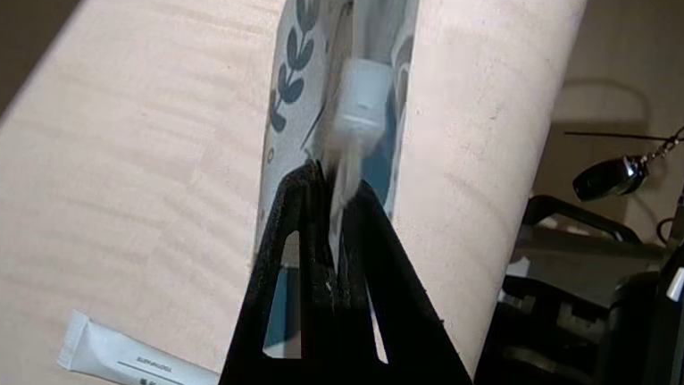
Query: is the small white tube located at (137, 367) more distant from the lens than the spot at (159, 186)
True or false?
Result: False.
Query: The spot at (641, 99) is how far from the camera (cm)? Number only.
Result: 124.2
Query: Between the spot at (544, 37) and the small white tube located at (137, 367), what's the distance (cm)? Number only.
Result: 22.0
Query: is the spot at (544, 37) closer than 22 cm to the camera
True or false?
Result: False.
